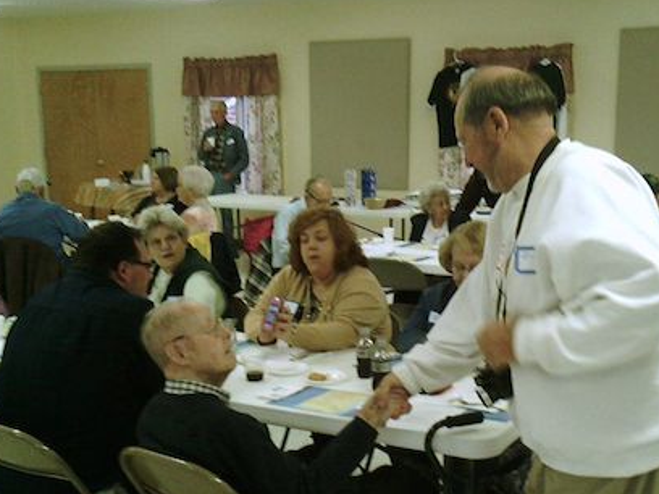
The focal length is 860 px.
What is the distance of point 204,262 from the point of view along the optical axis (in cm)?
355

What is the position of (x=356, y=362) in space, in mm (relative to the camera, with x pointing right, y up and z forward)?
(89, -385, 2847)

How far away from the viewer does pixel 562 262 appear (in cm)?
158

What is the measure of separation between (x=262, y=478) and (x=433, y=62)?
7408 mm

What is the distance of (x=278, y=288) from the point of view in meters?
3.36

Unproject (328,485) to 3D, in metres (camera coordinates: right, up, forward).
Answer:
(0.00, -0.58, 2.07)

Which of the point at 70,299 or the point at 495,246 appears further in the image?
the point at 70,299

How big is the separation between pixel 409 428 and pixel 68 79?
34.6ft

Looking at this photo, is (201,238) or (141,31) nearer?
(201,238)

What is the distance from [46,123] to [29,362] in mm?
10311

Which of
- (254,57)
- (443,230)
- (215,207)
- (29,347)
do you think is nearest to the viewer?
(29,347)

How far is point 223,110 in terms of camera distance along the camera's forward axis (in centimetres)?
967

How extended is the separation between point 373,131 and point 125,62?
3.68 meters

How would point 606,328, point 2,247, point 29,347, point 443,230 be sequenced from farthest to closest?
point 443,230 > point 2,247 > point 29,347 > point 606,328

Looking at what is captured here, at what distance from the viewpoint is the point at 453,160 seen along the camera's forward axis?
29.0ft

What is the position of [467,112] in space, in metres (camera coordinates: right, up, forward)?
(0.29, 0.28, 1.80)

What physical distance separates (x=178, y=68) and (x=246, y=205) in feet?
10.9

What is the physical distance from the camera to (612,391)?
1.60 m

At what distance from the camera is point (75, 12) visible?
11182 millimetres

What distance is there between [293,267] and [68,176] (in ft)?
30.3

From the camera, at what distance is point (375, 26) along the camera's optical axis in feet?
30.2

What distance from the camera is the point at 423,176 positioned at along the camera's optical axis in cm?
907

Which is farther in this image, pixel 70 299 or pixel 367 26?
pixel 367 26
